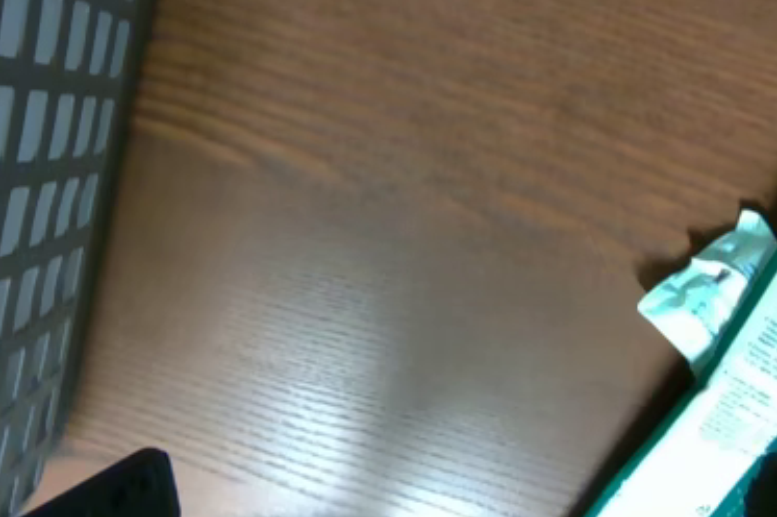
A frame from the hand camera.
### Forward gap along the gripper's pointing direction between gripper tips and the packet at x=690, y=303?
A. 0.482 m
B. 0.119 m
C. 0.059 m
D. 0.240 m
D

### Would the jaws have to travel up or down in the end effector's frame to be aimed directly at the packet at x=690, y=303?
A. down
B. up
A

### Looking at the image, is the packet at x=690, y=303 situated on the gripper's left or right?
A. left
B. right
B

